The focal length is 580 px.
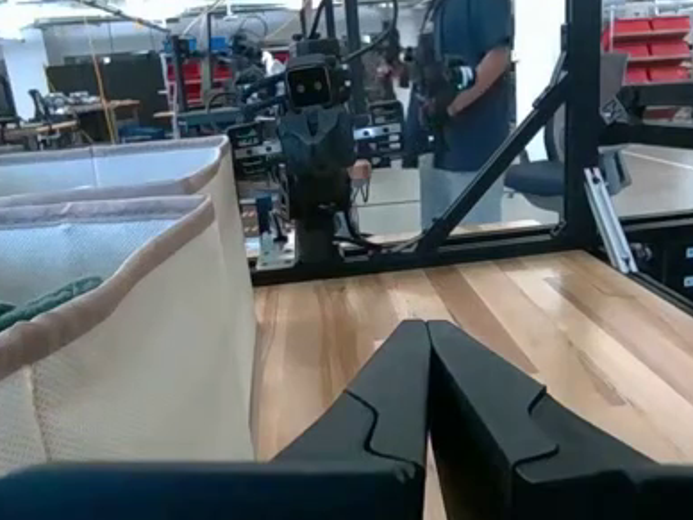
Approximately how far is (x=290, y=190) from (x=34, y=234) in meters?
0.438

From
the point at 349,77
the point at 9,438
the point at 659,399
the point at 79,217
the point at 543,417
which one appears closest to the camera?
the point at 543,417

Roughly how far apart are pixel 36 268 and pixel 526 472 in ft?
1.023

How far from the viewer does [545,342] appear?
53.7 cm

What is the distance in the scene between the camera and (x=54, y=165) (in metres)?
0.568

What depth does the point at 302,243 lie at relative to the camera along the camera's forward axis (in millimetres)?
762

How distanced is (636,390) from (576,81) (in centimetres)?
42.8

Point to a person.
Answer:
[463,67]

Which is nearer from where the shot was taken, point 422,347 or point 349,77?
point 422,347

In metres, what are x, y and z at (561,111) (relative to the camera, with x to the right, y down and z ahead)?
(0.287, -0.198, 0.750)

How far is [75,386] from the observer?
13.7cm

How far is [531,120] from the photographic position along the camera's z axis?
0.734 metres

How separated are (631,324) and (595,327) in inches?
1.44

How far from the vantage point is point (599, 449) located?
59 millimetres

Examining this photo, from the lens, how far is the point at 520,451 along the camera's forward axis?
0.060m

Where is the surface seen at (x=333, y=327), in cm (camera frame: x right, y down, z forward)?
(-1.3, 7.1, 61.7)

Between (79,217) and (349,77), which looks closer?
(79,217)

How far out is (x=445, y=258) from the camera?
0.770 meters
